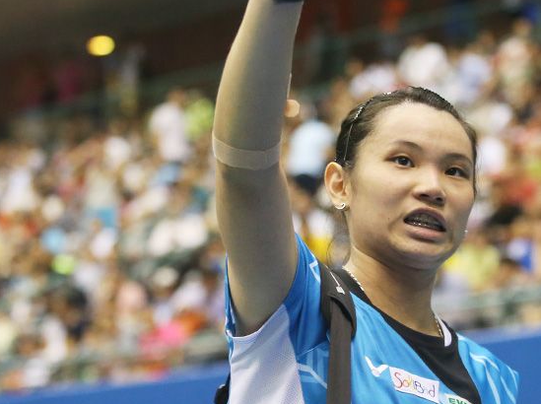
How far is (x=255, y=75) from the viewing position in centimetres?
232

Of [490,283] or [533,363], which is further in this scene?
[490,283]

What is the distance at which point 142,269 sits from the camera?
11648 millimetres

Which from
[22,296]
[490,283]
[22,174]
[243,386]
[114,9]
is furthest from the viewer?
[114,9]

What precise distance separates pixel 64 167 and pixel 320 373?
1265 centimetres

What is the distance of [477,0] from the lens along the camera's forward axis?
14077 mm

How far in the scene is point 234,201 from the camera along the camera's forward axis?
2.38 metres

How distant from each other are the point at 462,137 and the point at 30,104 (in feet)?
52.2

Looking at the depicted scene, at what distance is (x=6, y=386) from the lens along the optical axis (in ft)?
34.7

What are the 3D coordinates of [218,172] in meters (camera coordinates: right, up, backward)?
(-0.08, 0.05, -2.38)

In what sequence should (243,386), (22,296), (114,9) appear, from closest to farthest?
(243,386)
(22,296)
(114,9)

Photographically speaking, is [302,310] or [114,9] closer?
[302,310]

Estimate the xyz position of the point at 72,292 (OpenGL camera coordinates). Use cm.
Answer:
(-159, -72, -1183)

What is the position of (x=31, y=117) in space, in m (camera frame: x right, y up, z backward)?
(-2.84, 1.00, -17.51)

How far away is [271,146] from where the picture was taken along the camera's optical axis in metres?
2.36

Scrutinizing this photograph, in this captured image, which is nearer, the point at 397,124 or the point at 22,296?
the point at 397,124

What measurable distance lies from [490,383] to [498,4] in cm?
1046

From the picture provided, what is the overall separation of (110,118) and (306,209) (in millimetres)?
6194

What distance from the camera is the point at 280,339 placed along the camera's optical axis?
98.7 inches

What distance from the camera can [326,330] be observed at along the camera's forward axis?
2.56m

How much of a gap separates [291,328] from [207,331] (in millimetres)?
7482

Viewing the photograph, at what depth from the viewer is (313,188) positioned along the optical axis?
34.4ft

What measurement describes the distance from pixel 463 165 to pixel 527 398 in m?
4.53
